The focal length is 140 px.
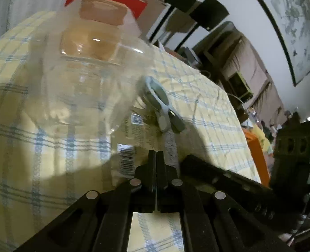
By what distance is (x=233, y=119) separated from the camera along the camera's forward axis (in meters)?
0.331

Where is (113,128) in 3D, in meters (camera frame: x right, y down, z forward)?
(-0.040, 0.002, 0.128)

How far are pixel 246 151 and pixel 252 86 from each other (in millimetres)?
955

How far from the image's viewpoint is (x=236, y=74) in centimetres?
57.5

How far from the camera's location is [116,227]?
4.5cm

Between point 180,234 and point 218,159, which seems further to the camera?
point 218,159

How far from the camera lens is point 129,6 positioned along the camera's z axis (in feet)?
1.181

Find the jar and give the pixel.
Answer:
[88, 80]

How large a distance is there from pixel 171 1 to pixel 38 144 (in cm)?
78.5

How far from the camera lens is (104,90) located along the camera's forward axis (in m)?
0.144

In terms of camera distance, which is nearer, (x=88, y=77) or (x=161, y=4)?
(x=88, y=77)

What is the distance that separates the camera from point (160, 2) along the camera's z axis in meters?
0.411

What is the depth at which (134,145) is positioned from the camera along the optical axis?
132 mm

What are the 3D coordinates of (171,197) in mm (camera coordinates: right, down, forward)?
(10, 41, 72)

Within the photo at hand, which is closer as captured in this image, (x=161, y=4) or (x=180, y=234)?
(x=180, y=234)

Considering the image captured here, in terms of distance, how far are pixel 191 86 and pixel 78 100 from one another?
0.228 metres

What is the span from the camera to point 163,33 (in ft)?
2.898
